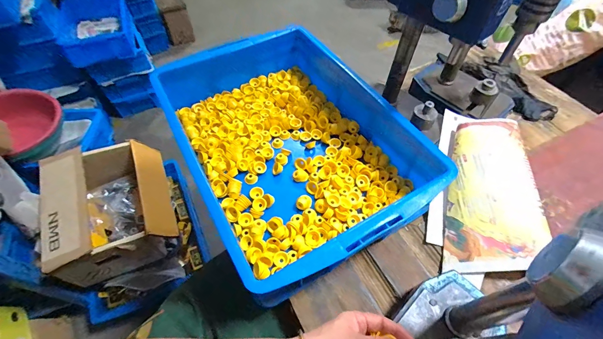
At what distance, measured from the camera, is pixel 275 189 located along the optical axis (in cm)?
54.8

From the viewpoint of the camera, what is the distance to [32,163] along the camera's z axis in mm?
827

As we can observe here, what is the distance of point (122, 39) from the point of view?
3.584ft

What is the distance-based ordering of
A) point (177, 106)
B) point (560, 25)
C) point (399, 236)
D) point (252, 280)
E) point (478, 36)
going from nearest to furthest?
point (252, 280)
point (478, 36)
point (399, 236)
point (177, 106)
point (560, 25)

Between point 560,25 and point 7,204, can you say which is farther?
point 560,25

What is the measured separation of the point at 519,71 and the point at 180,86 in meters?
0.797

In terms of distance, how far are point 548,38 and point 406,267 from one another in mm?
1444

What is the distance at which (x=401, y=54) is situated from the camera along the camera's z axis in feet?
1.741

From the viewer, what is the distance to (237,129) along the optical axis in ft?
2.020

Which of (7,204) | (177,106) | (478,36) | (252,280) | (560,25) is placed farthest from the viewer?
(560,25)

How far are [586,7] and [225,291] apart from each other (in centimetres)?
170.8

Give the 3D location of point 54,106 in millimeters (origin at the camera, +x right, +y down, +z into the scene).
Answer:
(-782, -198, 928)

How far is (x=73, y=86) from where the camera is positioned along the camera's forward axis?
3.781 ft

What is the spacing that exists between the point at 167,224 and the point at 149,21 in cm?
113.4

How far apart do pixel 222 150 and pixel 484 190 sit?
483 millimetres

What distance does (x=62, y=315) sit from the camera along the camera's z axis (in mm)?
854

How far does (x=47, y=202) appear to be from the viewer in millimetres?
729

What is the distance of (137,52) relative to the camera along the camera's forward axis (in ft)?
3.819

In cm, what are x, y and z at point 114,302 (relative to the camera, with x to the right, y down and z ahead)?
(-56.7, 40.5, 89.2)

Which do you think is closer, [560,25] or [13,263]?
[13,263]

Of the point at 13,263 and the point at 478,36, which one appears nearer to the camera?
the point at 478,36

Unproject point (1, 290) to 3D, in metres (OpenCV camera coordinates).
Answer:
(-0.680, 0.275, 0.667)

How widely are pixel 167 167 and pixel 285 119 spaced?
67.5 cm
